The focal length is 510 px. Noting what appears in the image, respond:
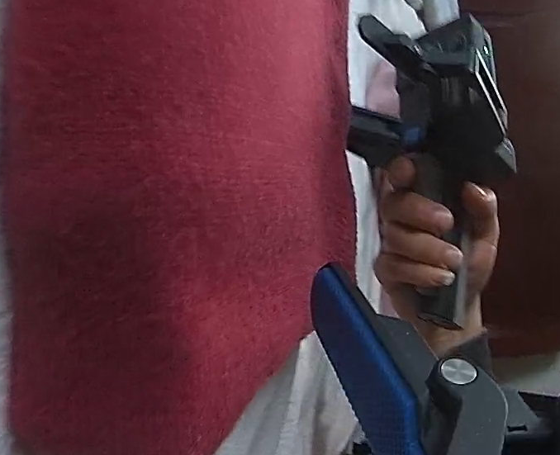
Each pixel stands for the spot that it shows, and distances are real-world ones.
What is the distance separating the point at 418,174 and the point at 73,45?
0.909 feet

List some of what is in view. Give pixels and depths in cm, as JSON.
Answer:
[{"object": "dark red knitted sweater", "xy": [173, 64], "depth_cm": 11.4}]

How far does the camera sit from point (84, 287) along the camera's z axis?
11.1cm

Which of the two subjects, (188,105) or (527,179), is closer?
(188,105)

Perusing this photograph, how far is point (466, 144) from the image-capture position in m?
0.336

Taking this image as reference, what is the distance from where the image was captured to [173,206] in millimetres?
113

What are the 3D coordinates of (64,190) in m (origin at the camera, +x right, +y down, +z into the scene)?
(-0.048, -0.008, 0.106)

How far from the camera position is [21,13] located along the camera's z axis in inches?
4.01

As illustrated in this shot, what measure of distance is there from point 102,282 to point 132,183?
0.95 inches

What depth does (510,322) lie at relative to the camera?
1.175m

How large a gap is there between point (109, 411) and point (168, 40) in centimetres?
9.2

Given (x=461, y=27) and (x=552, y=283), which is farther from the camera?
(x=552, y=283)

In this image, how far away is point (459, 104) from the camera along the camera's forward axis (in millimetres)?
311

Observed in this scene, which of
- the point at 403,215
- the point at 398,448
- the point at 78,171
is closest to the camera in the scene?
the point at 398,448

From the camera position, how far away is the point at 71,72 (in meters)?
0.104

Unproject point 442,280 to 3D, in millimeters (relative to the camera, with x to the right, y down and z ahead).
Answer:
(108, 37, 323)

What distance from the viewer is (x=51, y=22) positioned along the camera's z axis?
0.102m

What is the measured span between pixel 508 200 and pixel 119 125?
46.26 inches
